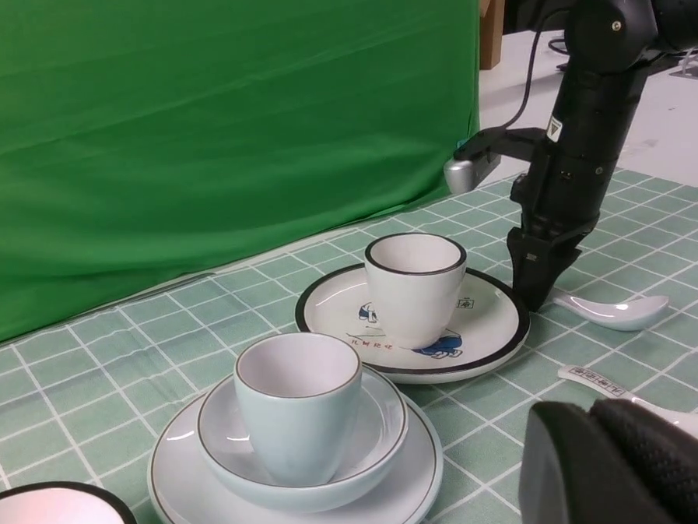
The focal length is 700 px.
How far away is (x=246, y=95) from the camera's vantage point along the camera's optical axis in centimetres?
67.3

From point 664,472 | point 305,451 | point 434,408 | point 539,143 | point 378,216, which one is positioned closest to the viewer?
point 664,472

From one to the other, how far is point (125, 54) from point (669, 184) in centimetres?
66.7

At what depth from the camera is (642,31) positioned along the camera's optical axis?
0.46 m

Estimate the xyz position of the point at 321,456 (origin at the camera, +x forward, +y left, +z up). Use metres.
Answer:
(0.395, 0.015, -0.110)

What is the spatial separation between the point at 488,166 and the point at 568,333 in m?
0.15

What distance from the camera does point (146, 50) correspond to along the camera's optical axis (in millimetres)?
596

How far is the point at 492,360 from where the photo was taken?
52.5 cm

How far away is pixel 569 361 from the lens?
559mm

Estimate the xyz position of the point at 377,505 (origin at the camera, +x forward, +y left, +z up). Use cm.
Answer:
(40.6, -1.6, -14.1)

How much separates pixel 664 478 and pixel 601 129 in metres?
0.47

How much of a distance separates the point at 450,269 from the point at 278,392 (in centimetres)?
17.3

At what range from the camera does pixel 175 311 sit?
0.63 metres

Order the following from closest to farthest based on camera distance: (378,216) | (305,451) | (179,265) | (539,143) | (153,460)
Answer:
(305,451) → (153,460) → (539,143) → (179,265) → (378,216)

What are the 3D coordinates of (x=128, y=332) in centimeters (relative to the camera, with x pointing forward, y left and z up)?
(59.9, 19.1, -6.1)

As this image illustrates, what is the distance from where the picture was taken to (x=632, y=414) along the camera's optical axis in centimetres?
10.7

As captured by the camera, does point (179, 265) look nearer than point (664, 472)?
No

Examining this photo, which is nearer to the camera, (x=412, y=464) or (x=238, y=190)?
(x=412, y=464)

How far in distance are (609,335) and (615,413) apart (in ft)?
1.68

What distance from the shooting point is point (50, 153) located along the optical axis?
576mm

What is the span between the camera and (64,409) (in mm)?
508

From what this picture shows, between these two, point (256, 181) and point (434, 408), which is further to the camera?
point (256, 181)

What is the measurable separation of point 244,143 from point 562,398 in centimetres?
37.7
